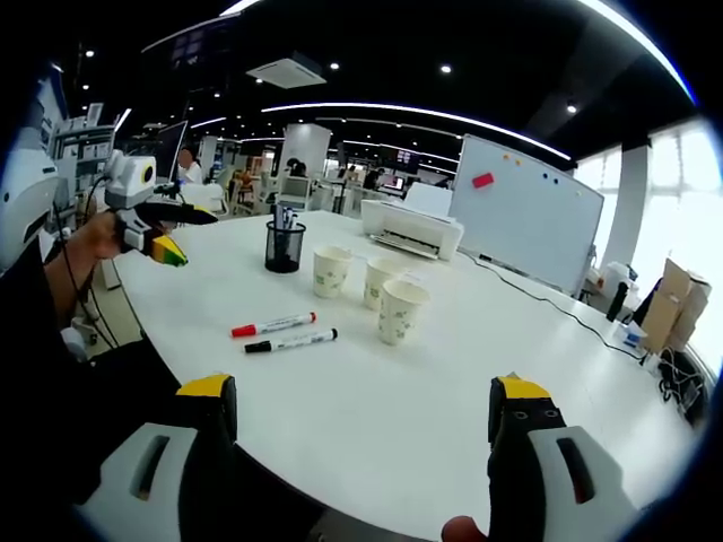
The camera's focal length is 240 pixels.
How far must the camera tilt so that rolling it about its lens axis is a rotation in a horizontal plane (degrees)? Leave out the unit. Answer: 69
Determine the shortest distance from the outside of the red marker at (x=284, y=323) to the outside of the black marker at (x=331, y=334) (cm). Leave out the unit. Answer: 2.7
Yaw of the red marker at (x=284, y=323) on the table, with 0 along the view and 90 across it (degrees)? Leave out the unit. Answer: 45
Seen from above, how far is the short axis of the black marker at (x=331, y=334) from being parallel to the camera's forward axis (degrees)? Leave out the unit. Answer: 35
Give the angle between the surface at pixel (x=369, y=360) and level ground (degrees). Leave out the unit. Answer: 0
